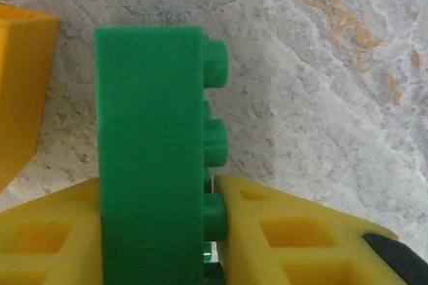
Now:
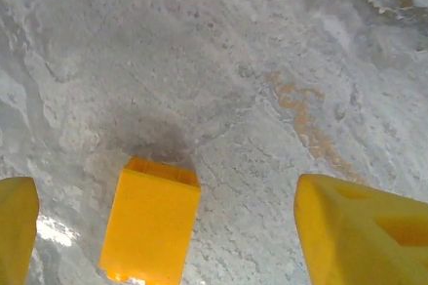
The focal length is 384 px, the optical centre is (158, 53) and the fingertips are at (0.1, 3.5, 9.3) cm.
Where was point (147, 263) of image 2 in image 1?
out of view
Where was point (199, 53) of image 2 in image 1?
out of view
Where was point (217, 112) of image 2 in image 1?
out of view
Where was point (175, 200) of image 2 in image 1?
out of view
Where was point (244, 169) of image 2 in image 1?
[145, 8]
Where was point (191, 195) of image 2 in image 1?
out of view
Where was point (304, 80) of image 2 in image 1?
out of view
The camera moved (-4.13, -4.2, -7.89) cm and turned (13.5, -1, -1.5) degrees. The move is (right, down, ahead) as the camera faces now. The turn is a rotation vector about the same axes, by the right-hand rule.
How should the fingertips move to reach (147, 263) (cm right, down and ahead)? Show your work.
In image 1: out of view, so can't triangulate
Estimated depth: about 14.3 cm
Right of the camera = (x - centre x) * depth / focal length = (147 - 158) * 14.3 / 384 = -0.4 cm
Down from the camera = (y - centre y) * depth / focal length = (263 - 53) * 14.3 / 384 = 7.8 cm
Offset = (right, down, depth) - fingertips = (-0.4, 7.8, 14.3) - (0.1, 3.5, 9.3) = (-0.5, 4.3, 5.0) cm
Between the fingers? no
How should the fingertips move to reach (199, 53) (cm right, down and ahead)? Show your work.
In image 1: out of view, so can't triangulate
Estimated depth: about 18.4 cm
Right of the camera = (x - centre x) * depth / focal length = (199 - 158) * 18.4 / 384 = 2.0 cm
Down from the camera = (y - centre y) * depth / focal length = (53 - 53) * 18.4 / 384 = 0.0 cm
Offset = (right, down, depth) - fingertips = (2.0, 0.0, 18.4) - (0.1, 3.5, 9.3) = (1.9, -3.5, 9.1) cm
Between the fingers? no
